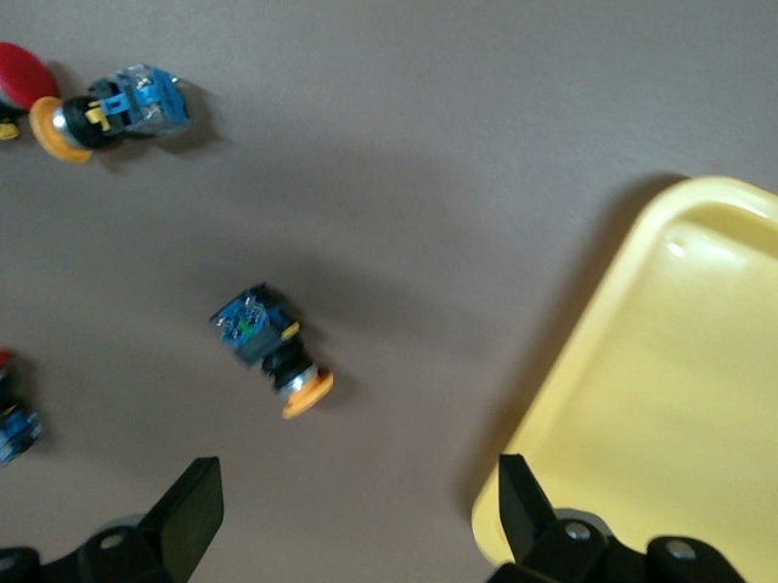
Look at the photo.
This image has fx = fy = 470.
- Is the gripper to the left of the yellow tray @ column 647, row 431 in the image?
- Yes.
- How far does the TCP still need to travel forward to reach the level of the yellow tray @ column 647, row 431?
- Roughly 12.9 centimetres.
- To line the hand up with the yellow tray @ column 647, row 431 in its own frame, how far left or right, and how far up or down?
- 17.5 centimetres right; 4.4 centimetres down.
